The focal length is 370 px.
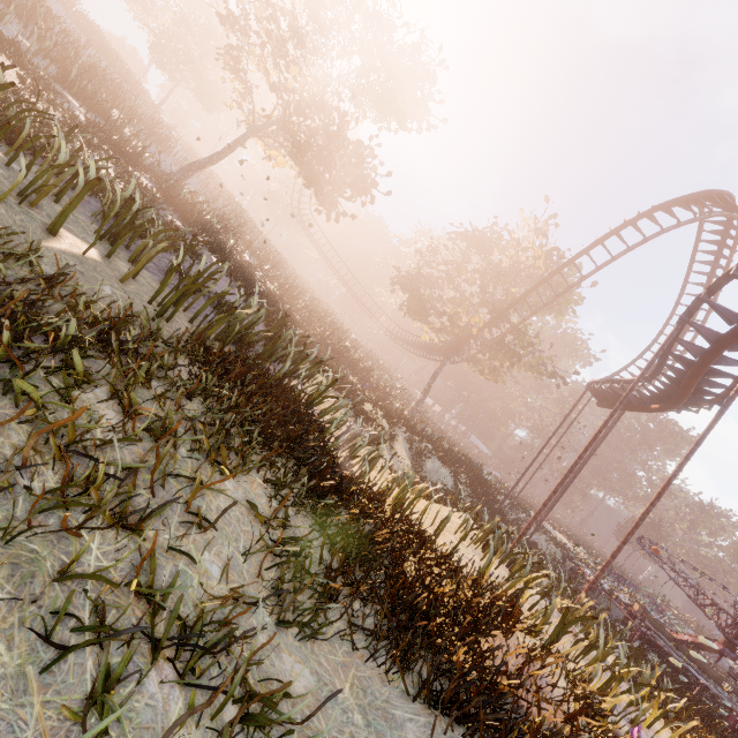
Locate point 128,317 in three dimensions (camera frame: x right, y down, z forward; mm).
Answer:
(-2965, -633, 4551)

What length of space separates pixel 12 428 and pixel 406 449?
57.3 ft

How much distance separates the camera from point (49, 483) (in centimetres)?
196

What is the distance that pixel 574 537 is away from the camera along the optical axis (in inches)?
1510

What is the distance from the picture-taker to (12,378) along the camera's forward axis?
7.69ft

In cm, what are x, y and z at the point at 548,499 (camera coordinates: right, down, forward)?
(563, 411, 1159)

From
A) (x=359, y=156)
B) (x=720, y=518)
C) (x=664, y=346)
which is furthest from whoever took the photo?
(x=720, y=518)

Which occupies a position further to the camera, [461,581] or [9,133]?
[9,133]

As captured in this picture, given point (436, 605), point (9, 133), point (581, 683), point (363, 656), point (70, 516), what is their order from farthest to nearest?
point (9, 133), point (581, 683), point (436, 605), point (363, 656), point (70, 516)

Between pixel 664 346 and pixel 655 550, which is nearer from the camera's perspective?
pixel 664 346

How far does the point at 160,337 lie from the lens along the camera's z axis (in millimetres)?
4570

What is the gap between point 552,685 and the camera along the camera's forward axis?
16.1 feet

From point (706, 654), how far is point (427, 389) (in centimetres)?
3196

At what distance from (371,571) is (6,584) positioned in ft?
13.4

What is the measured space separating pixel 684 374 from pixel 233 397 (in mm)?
14982

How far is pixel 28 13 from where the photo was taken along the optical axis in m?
18.4

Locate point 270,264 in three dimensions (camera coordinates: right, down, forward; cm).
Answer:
(-883, -934, 3303)

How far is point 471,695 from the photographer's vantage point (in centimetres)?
366

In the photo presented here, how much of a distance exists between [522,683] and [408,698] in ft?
5.20

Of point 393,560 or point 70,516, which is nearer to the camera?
point 70,516

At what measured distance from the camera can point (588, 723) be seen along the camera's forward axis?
16.5 feet

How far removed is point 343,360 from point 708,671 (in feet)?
72.1

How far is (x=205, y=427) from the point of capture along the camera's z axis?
11.5 feet
